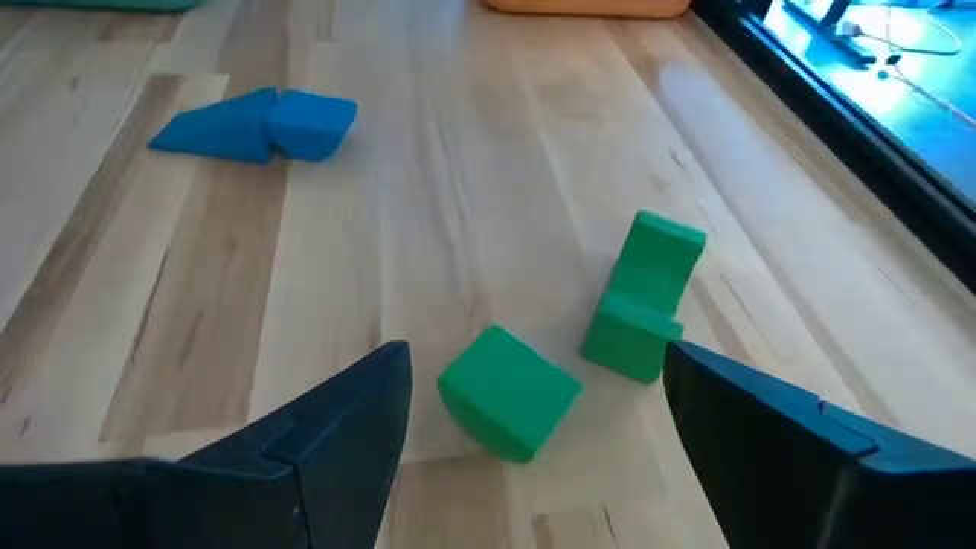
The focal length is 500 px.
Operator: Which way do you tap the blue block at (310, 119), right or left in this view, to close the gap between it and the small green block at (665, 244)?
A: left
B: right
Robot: B
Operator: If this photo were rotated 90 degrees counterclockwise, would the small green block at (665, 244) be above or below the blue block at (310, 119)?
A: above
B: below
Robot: A
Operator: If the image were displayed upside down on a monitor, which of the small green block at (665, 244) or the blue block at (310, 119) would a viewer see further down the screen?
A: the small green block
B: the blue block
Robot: B
